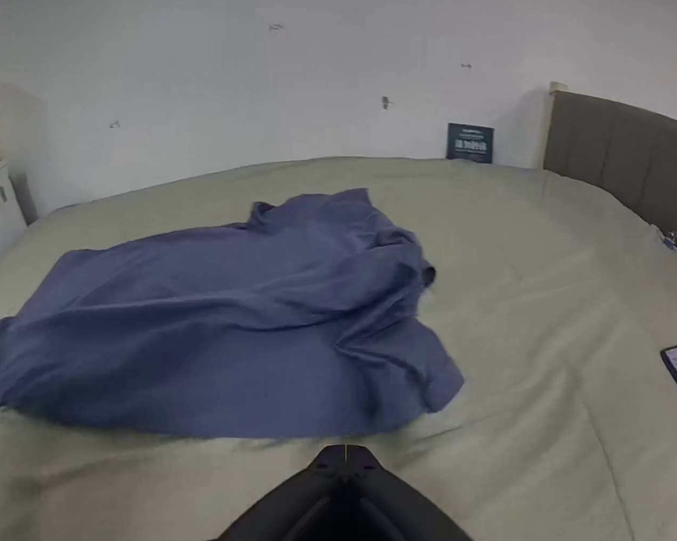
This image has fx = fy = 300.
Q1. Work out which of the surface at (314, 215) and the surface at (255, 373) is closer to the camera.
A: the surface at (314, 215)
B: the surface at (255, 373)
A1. B

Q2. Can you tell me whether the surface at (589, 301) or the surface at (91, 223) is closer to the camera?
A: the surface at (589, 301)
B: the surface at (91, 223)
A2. A

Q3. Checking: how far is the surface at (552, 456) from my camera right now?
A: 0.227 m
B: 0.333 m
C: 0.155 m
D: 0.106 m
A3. C

